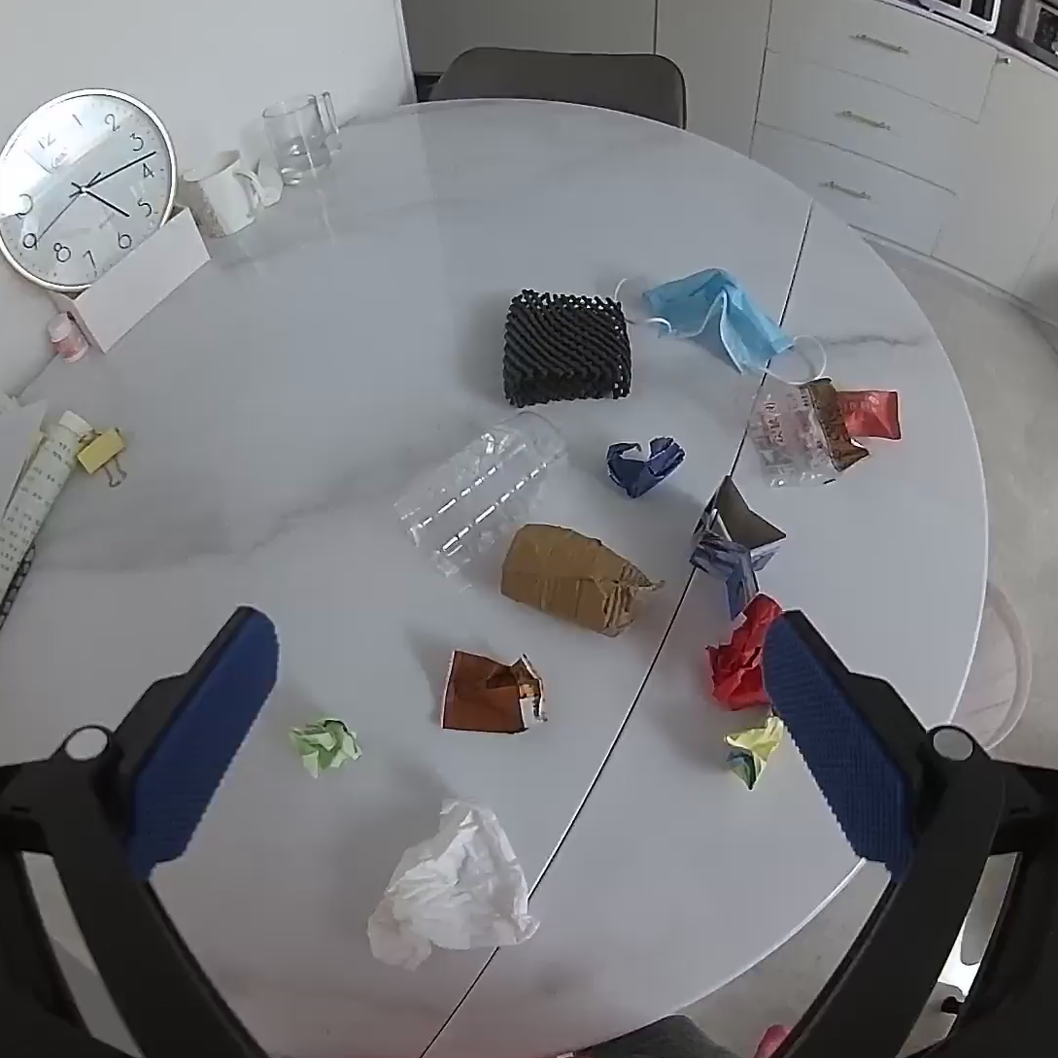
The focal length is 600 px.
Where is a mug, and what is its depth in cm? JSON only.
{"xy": [224, 195], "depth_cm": 67.1}
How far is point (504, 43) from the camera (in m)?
1.971
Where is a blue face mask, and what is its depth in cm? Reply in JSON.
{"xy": [704, 305], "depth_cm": 51.2}
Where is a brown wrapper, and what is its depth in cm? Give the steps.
Location: (559, 572)
Opposite edges: (508, 551), (642, 603)
Apparent span = sqrt((642 - 508)**2 + (603 - 551)**2) = 144 px
Actual span ~ 9.0 cm
Distance from the camera = focal length * actual span / apparent span = 600 * 9.0 / 144 = 37.5 cm
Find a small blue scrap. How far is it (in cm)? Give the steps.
Location: (634, 476)
Opposite edges: (615, 482), (666, 436)
Apparent span = sqrt((666 - 615)**2 + (482 - 436)**2) = 69 px
Actual span ~ 5.0 cm
Distance from the camera = focal length * actual span / apparent span = 600 * 5.0 / 69 = 43.5 cm
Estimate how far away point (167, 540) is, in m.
0.439
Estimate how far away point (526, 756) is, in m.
0.337
